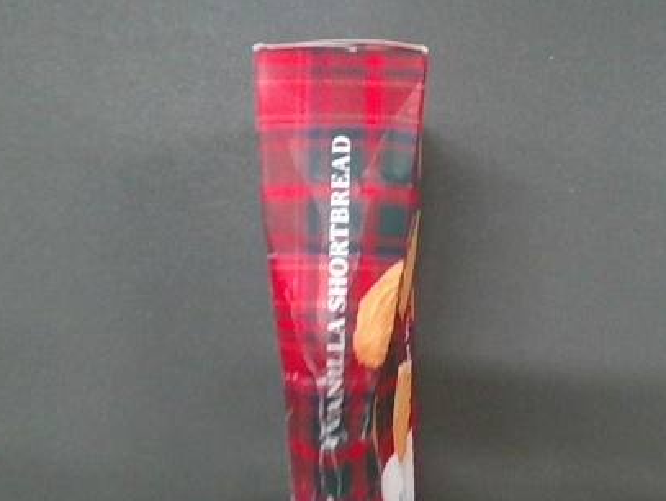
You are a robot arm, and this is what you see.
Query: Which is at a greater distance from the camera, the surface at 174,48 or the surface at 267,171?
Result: The surface at 174,48
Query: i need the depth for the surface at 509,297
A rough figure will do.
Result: 0.25 metres
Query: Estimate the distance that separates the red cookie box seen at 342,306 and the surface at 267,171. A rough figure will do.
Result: 0.04 metres
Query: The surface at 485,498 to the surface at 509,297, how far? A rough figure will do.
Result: 0.08 metres
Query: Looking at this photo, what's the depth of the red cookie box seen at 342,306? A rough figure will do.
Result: 0.14 metres
